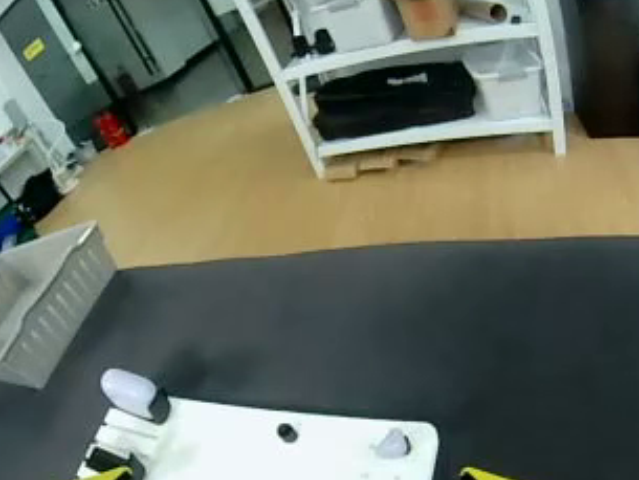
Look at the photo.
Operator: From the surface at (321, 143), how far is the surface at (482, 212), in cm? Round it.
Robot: Approximately 88 cm.
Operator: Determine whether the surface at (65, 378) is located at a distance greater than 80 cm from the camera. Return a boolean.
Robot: False
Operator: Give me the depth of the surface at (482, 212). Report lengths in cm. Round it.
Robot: About 159 cm.
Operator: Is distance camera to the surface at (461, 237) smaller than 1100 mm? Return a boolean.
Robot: False
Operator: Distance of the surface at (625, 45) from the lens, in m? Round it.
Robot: Somewhere near 1.38 m.
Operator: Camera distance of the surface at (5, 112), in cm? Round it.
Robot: 362 cm from the camera.
